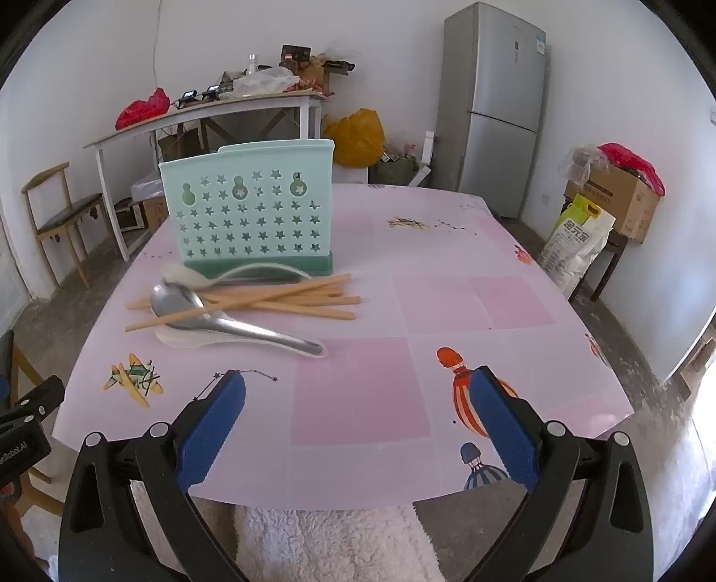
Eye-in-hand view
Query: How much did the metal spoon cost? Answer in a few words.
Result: Can't tell from the photo
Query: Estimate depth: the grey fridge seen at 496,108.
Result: Around 131.3 centimetres.
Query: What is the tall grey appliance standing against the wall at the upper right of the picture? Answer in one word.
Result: Fridge
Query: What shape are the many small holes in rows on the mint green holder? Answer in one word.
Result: Stars
